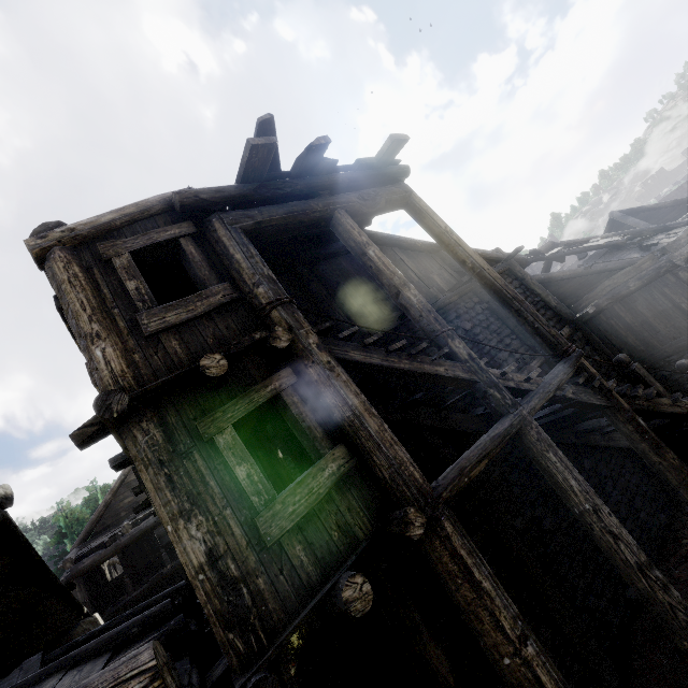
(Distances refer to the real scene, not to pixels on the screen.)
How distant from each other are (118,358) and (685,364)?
448 inches

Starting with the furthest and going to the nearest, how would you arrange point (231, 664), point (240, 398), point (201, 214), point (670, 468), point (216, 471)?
point (670, 468) → point (201, 214) → point (240, 398) → point (216, 471) → point (231, 664)

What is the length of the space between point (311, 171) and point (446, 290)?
5404 mm

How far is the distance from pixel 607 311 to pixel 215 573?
1523cm

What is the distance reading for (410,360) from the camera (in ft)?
17.4

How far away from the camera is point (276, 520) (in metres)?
3.59

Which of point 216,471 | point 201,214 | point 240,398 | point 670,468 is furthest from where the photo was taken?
point 670,468

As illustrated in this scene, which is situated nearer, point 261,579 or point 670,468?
point 261,579

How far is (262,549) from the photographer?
349cm

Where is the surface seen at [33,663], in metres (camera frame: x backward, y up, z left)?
(-4.57, -4.25, 4.12)

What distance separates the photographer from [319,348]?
475 centimetres

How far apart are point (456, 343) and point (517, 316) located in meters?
2.19

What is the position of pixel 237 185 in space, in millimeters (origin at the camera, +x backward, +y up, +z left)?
(-5586, 2575, 1737)

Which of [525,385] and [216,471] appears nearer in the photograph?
[216,471]

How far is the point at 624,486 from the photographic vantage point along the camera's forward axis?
8312 mm

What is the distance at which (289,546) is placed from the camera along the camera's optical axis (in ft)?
11.8

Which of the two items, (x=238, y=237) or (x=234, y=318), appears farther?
(x=238, y=237)

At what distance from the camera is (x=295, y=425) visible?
4.48m

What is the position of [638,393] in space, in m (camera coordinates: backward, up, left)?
(-6.60, -0.96, -5.64)

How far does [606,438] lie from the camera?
874 centimetres

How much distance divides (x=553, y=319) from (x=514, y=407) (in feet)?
23.4

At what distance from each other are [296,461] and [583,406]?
17.6 feet

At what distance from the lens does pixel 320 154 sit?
5984 millimetres
